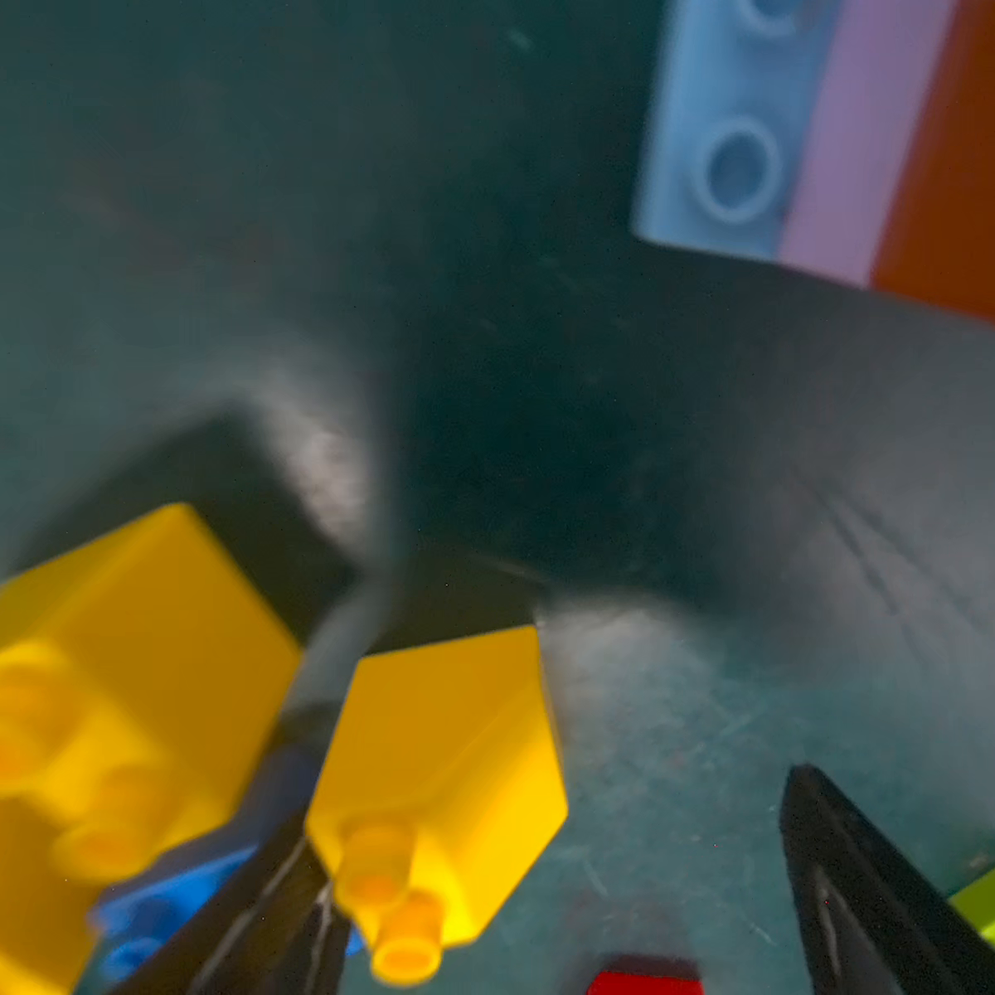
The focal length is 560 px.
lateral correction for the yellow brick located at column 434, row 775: left
